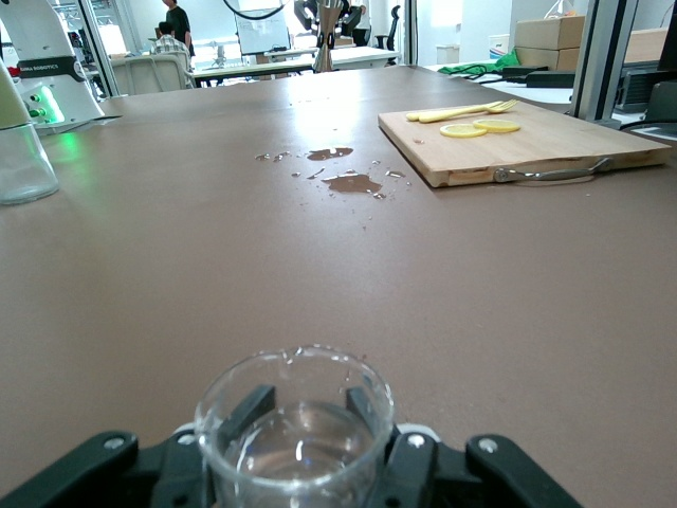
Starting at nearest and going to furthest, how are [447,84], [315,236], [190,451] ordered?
[190,451]
[315,236]
[447,84]

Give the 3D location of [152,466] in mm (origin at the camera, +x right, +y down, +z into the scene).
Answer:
(-48, 54, 104)

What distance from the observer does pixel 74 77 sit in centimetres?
94.3

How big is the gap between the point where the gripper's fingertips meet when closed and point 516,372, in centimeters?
9.3

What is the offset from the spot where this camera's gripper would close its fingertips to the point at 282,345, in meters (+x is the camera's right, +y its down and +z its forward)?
(-0.020, -0.013, 0.052)

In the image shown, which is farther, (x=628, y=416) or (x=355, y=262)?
(x=355, y=262)

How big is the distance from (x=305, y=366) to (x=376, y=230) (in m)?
0.19

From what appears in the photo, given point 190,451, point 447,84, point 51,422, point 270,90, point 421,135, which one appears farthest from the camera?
point 270,90

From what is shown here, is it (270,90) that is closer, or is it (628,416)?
(628,416)

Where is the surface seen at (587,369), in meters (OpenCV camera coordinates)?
(0.111, 0.051, 0.182)

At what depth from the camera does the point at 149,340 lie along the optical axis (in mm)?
229

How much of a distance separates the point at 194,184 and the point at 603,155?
1.437 ft

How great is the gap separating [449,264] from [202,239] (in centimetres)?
20.1

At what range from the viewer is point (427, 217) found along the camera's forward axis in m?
0.34

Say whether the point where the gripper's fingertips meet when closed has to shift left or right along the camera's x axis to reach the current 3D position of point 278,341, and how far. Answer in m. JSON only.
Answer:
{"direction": "left", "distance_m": 0.022}

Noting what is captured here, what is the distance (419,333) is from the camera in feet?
0.70

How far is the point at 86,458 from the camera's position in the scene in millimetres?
104

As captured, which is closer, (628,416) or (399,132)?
(628,416)

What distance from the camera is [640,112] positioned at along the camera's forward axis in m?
0.63

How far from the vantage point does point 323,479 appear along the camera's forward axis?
0.323 ft

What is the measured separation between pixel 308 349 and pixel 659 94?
578 mm

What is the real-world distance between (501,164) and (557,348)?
241mm

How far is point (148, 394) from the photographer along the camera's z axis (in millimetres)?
193

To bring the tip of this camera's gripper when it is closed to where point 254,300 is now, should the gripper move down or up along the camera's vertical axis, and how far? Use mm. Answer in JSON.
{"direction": "up", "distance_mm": 32}

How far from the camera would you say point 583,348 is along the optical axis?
19.4 centimetres

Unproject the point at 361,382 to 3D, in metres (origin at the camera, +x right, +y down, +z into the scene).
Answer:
(0.008, 0.050, 0.161)

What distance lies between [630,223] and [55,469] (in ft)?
1.17
